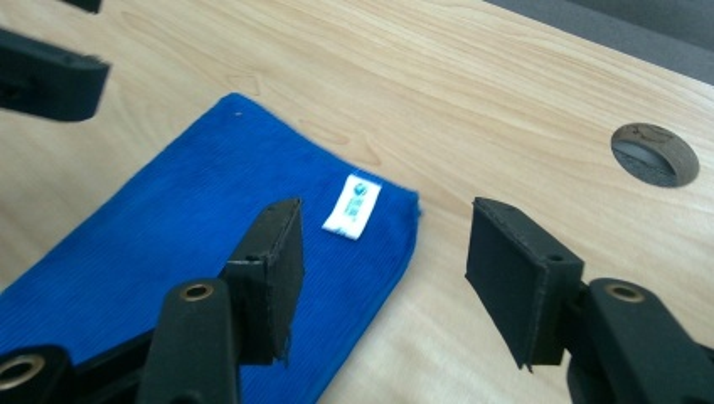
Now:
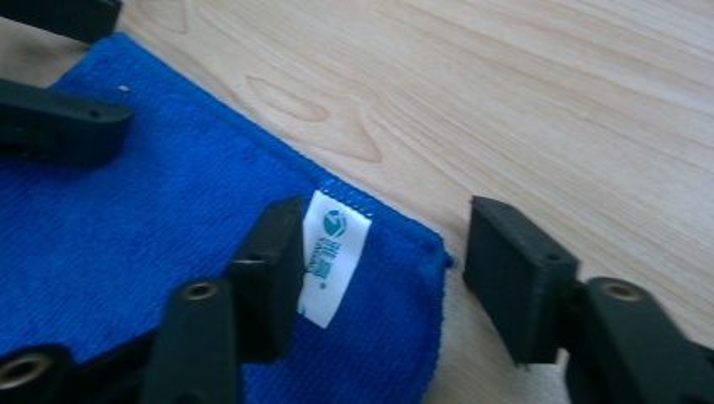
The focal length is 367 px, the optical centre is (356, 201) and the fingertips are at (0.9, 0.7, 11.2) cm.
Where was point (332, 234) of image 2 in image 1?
[359, 194]
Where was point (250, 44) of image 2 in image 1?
[299, 102]
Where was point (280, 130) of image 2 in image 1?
[324, 146]
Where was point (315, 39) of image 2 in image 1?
[338, 99]
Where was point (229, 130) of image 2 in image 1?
[297, 144]
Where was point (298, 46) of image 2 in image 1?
[328, 103]
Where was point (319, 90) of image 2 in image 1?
[342, 127]
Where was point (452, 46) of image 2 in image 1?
[417, 103]
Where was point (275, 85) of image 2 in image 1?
[316, 124]
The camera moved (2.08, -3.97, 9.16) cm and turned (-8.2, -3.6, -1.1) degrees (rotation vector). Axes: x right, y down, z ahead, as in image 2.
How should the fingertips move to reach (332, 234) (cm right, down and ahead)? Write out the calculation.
In image 1: (359, 194)
Lens distortion: small
With the camera's turn undone = (359, 194) rotated by (8.2, 3.6, 1.1) degrees = (383, 141)
Shift in y = 141 - 234 = -93 px
Pixels from centre = 141 - 201 = -60 px
Depth = (focal length × move down - pixels from centre × move ahead) / shift = (367 × (-3.97) - (-60) × 9.16) / (-93) = (-1456.99 - (-549.6)) / (-93) = -907.39 / (-93) = 9.8 cm
Right of the camera = (x - centre x) × depth / focal length = (332 - 356) × 9.8 / 367 = -0.6 cm
Down from the camera = (y - centre y) × depth / focal length = (234 - 201) × 9.8 / 367 = 0.9 cm
Offset = (right, down, depth) - fingertips = (-0.6, 0.9, 9.8) - (0.9, 0.7, 11.2) = (-1.5, 0.2, -1.4) cm
Between the fingers? yes
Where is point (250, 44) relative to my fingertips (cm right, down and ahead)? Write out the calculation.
In image 1: (299, 102)
Lens distortion: small
With the camera's turn undone = (299, 102) rotated by (8.2, 3.6, 1.1) degrees = (323, 43)
Shift in x = 323 - 250 = 73 px
Pixels from centre = 323 - 356 = -33 px
Depth = (focal length × move right - pixels from centre × move ahead) / shift = (367 × 2.08 - (-33) × 9.16) / 73 = (763.36 - (-302.28)) / 73 = 1065.64 / 73 = 14.6 cm
Right of the camera = (x - centre x) × depth / focal length = (250 - 356) × 14.6 / 367 = -4.2 cm
Down from the camera = (y - centre y) × depth / focal length = (44 - 201) × 14.6 / 367 = -6.2 cm
Offset = (right, down, depth) - fingertips = (-4.2, -6.2, 14.6) - (0.9, 0.7, 11.2) = (-5.1, -6.9, 3.4) cm
Between the fingers? no
